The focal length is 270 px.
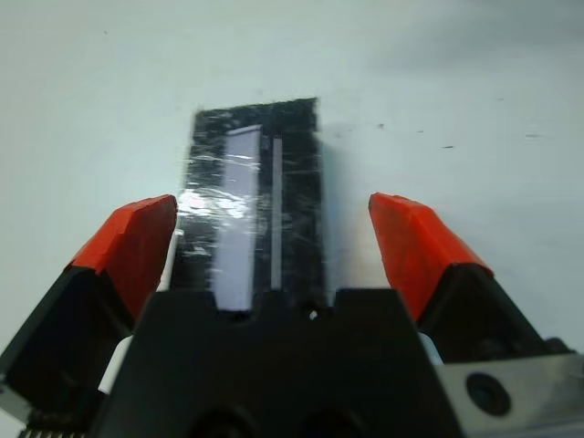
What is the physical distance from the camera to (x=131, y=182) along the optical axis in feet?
0.462

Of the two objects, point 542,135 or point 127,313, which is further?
point 542,135

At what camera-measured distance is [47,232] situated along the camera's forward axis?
0.137 m

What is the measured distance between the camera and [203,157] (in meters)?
0.116

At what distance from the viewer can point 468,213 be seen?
108mm

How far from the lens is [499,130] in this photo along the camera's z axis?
119 mm

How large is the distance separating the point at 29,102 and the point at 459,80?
0.257m

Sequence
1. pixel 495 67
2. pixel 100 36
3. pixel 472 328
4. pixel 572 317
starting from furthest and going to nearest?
pixel 100 36, pixel 495 67, pixel 572 317, pixel 472 328

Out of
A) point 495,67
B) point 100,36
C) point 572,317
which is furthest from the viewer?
point 100,36

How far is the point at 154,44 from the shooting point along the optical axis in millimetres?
179

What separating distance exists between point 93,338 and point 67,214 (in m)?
0.098

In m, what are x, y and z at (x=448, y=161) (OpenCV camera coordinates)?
(0.074, -0.029, 0.117)

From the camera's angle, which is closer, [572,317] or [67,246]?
[572,317]

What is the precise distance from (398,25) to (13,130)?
0.796ft

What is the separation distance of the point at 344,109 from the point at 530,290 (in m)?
0.106

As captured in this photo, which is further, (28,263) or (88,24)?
(88,24)

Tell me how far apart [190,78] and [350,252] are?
5.41 inches

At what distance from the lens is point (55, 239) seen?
0.135 meters

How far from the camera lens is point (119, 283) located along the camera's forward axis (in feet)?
0.251

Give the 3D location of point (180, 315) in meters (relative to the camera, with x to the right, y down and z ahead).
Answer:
(-0.019, 0.017, 0.054)

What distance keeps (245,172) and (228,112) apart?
34mm

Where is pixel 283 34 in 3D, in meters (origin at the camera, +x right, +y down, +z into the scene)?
(0.005, -0.117, 0.163)

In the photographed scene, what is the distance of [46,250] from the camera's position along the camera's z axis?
0.133 m
